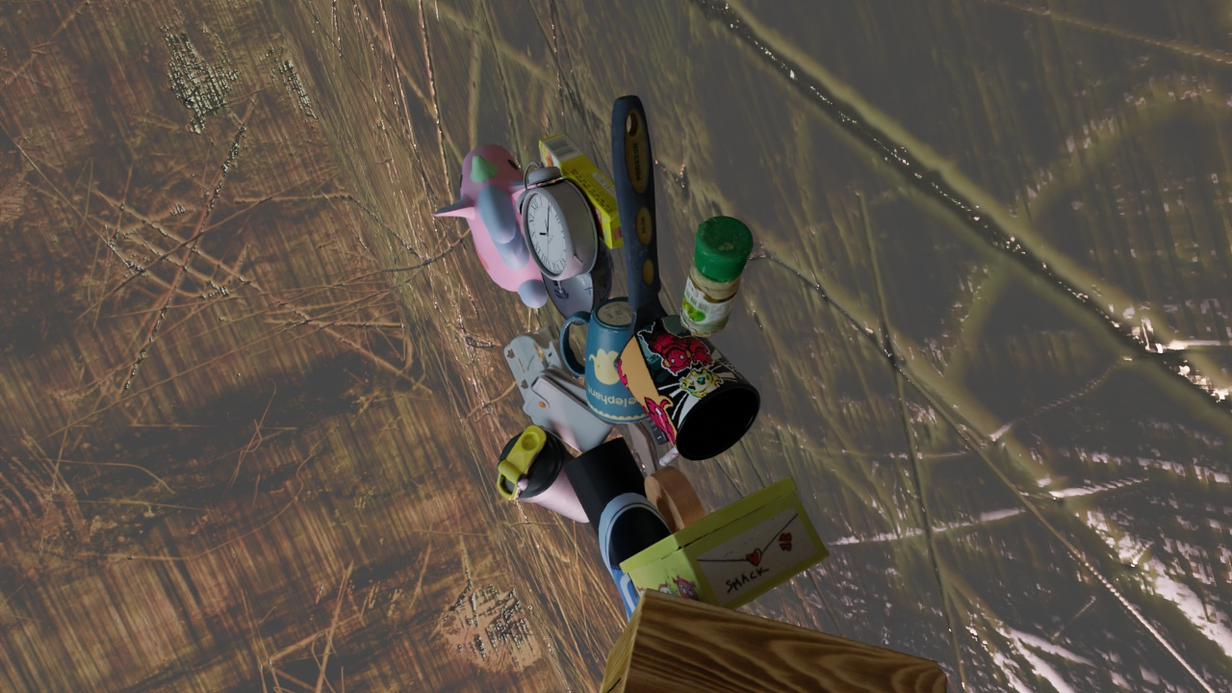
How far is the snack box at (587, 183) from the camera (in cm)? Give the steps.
Edges: (541, 139), (623, 245)
Actual size across the line of sight: about 13.0 cm
Size in the image = sqrt((623 - 541)^2 + (245 - 139)^2) = 134 px
Focal length: about 880 px
Distance = focal length * actual size / size in the image = 880 * 13.0 / 134 = 85.4 cm
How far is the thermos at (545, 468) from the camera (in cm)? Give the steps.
Edges: (512, 438), (587, 523)
Actual size across the line of sight: about 15.5 cm
Size in the image = sqrt((587 - 512)^2 + (523 - 438)^2) = 113 px
Distance = focal length * actual size / size in the image = 880 * 15.5 / 113 = 120.7 cm
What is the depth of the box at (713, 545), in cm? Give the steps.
Edges: (637, 588), (803, 505)
Actual size across the line of sight: about 17.1 cm
Size in the image = sqrt((803 - 637)^2 + (588 - 505)^2) = 186 px
Distance = focal length * actual size / size in the image = 880 * 17.1 / 186 = 80.9 cm
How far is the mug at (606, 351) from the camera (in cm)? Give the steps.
Edges: (609, 298), (626, 423)
Actual size across the line of sight: about 12.5 cm
Size in the image = sqrt((626 - 609)^2 + (423 - 298)^2) = 126 px
Distance = focal length * actual size / size in the image = 880 * 12.5 / 126 = 87.3 cm
